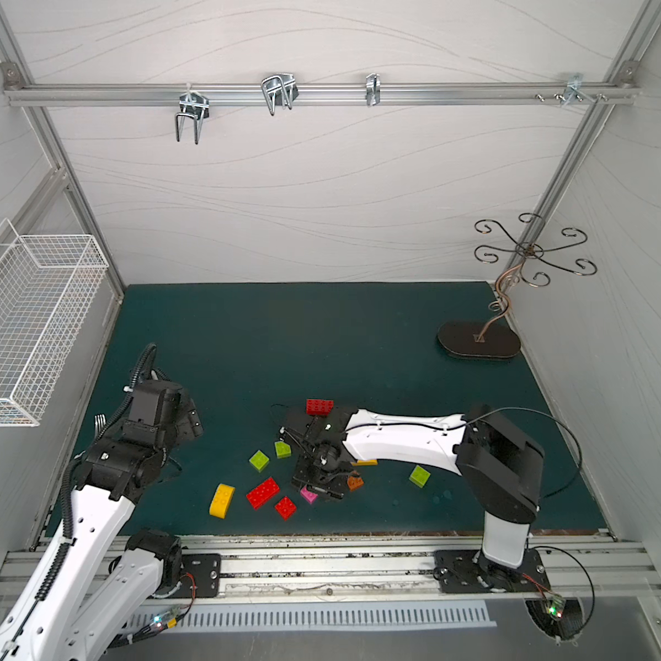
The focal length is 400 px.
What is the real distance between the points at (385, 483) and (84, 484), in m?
0.60
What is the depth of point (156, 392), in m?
0.55
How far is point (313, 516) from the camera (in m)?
0.82
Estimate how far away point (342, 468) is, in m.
0.78
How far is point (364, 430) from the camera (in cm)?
59.2
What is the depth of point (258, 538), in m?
0.82
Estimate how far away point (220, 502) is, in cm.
82.2
